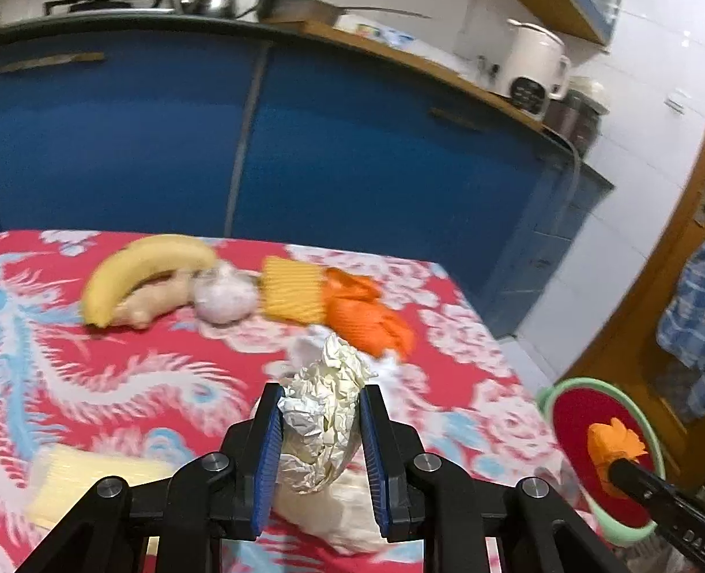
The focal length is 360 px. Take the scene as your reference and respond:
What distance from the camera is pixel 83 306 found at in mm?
211

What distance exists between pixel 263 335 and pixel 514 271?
38.85 inches

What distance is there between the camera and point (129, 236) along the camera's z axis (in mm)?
332

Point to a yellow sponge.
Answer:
[85,484]

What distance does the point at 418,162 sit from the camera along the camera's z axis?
2.032 ft

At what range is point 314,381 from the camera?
0.399 feet

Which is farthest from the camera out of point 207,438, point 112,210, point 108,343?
point 112,210

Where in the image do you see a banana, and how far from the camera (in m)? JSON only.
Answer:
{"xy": [143, 271], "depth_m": 0.266}

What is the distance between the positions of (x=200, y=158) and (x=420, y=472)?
483 millimetres

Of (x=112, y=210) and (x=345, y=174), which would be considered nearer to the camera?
(x=112, y=210)

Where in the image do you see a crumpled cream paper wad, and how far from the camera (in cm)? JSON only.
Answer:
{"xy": [324, 421], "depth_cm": 11.0}

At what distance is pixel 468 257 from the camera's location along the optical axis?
34.92 inches

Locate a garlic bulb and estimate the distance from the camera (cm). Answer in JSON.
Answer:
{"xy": [225, 295], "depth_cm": 26.1}

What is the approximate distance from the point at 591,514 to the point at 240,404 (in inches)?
12.54

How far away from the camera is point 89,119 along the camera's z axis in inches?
12.65

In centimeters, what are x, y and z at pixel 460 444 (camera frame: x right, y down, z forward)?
(8.7, 12.2, 25.1)

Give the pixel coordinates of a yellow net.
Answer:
(288, 290)

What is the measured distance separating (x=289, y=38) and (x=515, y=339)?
56.28 inches

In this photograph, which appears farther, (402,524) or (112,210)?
(112,210)

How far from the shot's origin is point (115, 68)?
302 mm

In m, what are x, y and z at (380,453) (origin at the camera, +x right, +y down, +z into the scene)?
(0.008, 0.042, 0.083)

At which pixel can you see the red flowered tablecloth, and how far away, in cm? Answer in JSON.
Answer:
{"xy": [45, 363], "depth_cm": 18.0}

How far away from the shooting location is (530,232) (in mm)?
967
